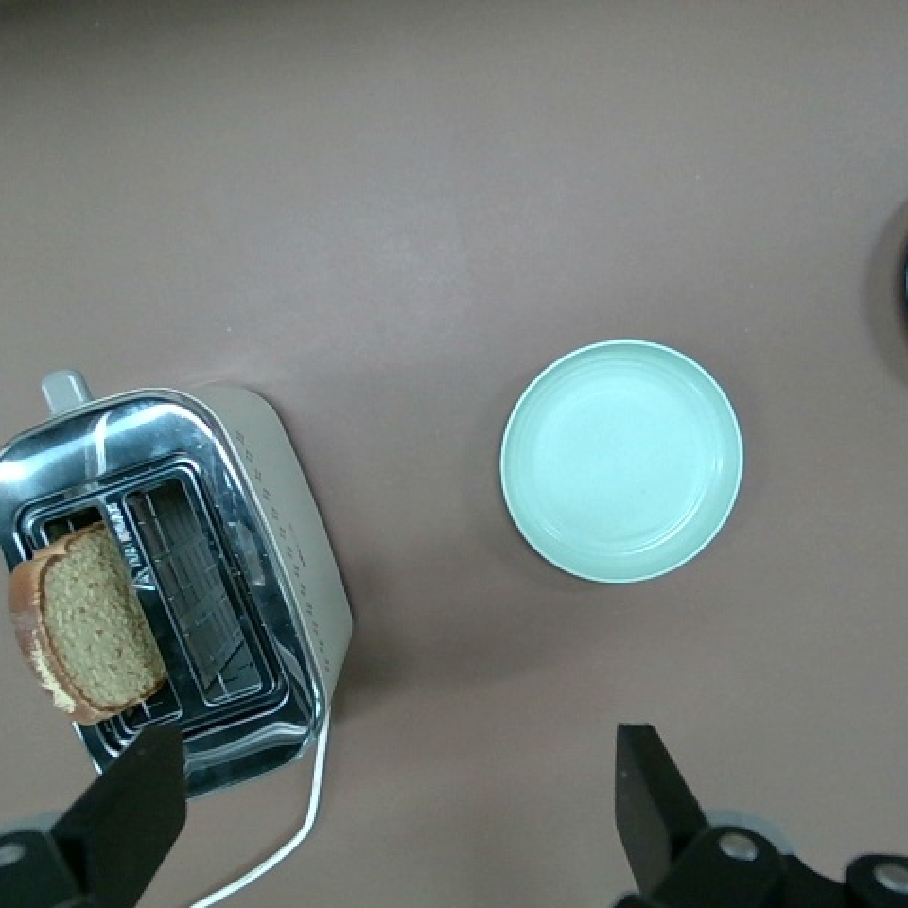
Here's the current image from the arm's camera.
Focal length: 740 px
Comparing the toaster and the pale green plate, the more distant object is the pale green plate.
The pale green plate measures 19.8 cm across.
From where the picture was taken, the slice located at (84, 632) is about 41.0 cm away.
